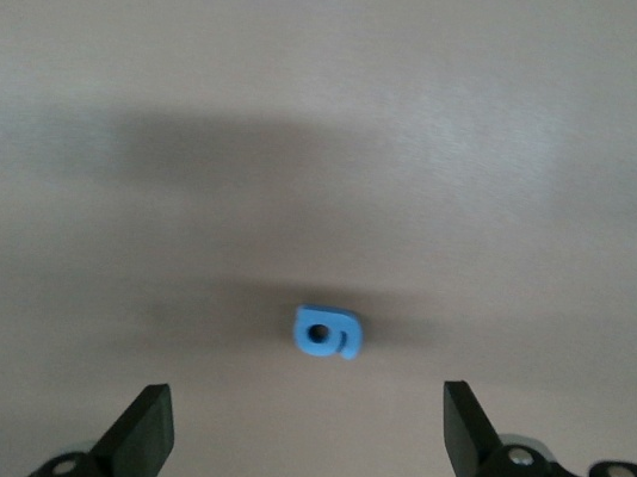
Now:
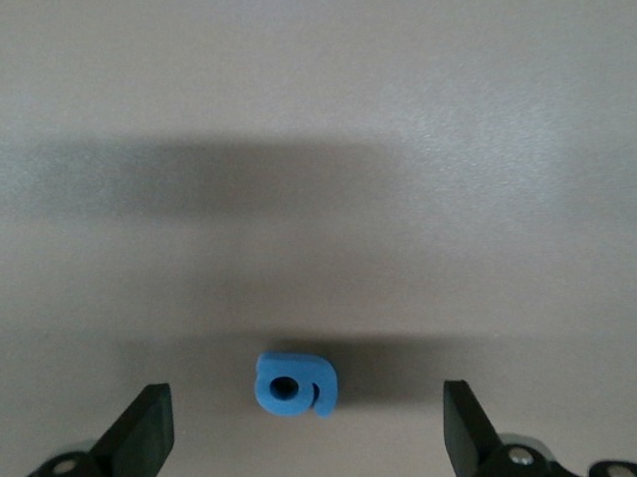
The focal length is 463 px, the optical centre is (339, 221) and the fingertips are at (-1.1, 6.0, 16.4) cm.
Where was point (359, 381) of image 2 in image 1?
[379, 331]
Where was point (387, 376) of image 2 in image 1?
[402, 329]
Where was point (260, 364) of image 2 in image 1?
[300, 313]
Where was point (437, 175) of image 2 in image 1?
[453, 172]
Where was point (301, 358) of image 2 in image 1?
[333, 310]
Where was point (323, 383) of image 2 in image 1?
[350, 331]
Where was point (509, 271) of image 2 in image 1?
[506, 253]
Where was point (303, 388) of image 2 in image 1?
[334, 334]
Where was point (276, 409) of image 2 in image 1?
[310, 350]
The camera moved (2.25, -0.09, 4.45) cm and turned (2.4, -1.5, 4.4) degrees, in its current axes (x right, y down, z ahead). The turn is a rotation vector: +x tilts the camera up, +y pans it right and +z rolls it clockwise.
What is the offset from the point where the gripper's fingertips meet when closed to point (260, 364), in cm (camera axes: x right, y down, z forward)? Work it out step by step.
Same point in image 1: (300, 313)
Lens distortion: small
With the camera's turn undone = (300, 313) rotated by (-2.4, 1.5, -4.4) degrees = (320, 335)
Parallax in x = 320 - 260 = 60 px
Pixels from centre = 320 - 339 = -19 px
Depth = (focal length × move right - pixels from centre × move ahead) / parallax = (463 × 2.25 - (-19) × 4.45) / 60 = (1041.75 - (-84.55)) / 60 = 1126.3 / 60 = 18.8 cm
Right of the camera = (x - centre x) × depth / focal length = (260 - 339) × 18.8 / 463 = -3.2 cm
Down from the camera = (y - centre y) × depth / focal length = (364 - 221) × 18.8 / 463 = 5.8 cm
Offset = (right, down, depth) - fingertips = (-3.2, 5.8, 18.8) - (-1.1, 6.0, 16.4) = (-2.1, -0.2, 2.4) cm
Between the fingers? no
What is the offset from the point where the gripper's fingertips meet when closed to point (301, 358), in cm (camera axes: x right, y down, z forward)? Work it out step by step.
Same point in image 1: (333, 310)
Lens distortion: small
With the camera's turn undone = (333, 310) rotated by (-2.4, 1.5, -4.4) degrees = (353, 330)
Parallax in x = 353 - 301 = 52 px
Pixels from centre = 353 - 339 = 14 px
Depth = (focal length × move right - pixels from centre × move ahead) / parallax = (463 × 2.25 - 14 × 4.45) / 52 = (1041.75 - 62.3) / 52 = 979.45 / 52 = 18.8 cm
Right of the camera = (x - centre x) × depth / focal length = (301 - 339) × 18.8 / 463 = -1.5 cm
Down from the camera = (y - centre y) × depth / focal length = (358 - 221) × 18.8 / 463 = 5.6 cm
Offset = (right, down, depth) - fingertips = (-1.5, 5.6, 18.8) - (-1.1, 6.0, 16.4) = (-0.4, -0.4, 2.4) cm
Between the fingers? no
